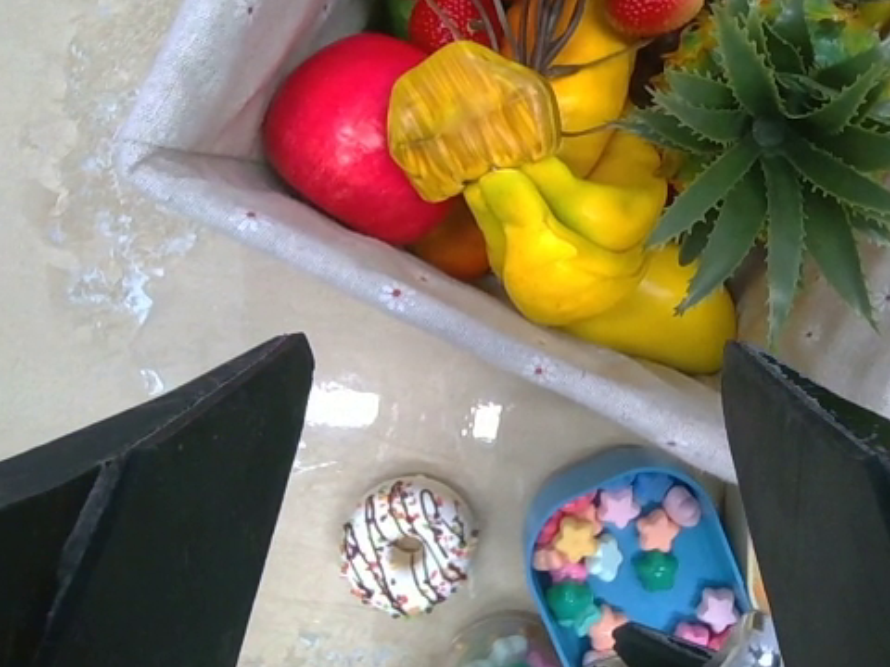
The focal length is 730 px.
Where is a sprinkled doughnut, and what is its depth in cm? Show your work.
Position in the image: (406, 545)
Opposite edges: (357, 596), (458, 495)
Apparent size = √((458 − 357)² + (596 − 495)²) = 143 px
Real size ≈ 6.9 cm
Distance = focal length × real size ÷ apparent size = 730 × 6.9 ÷ 143 = 35.2 cm
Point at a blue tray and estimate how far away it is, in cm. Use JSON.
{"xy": [703, 554], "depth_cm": 40.1}
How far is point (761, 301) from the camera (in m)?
0.346
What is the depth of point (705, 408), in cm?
23.9
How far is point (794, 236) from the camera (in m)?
0.206
